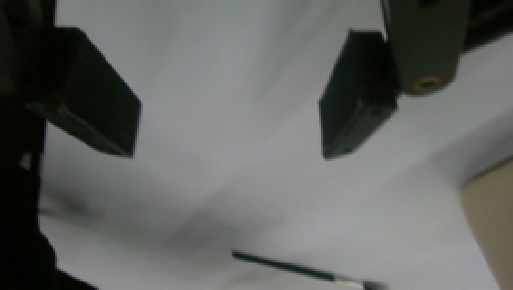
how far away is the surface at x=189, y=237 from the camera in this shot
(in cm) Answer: From the viewpoint of this photo, the surface at x=189, y=237 is 30.9 cm away.
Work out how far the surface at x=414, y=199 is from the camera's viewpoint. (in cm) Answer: In camera coordinates, the surface at x=414, y=199 has a depth of 20.3 cm.
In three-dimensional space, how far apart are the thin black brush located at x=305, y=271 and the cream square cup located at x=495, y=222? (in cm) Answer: Measured point to point, the thin black brush located at x=305, y=271 and the cream square cup located at x=495, y=222 are 18.9 cm apart.
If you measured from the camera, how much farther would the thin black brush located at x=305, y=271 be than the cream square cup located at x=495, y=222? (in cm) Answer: Along the optical axis, the thin black brush located at x=305, y=271 is offset behind the cream square cup located at x=495, y=222 by 14.2 cm.
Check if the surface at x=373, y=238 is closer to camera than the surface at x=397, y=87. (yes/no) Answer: no
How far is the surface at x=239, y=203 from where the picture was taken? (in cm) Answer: From the viewpoint of this photo, the surface at x=239, y=203 is 25.3 cm away.
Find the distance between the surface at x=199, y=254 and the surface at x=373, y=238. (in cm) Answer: The real-world distance between the surface at x=199, y=254 and the surface at x=373, y=238 is approximately 20.4 cm.
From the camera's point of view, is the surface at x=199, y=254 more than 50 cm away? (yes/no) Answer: no
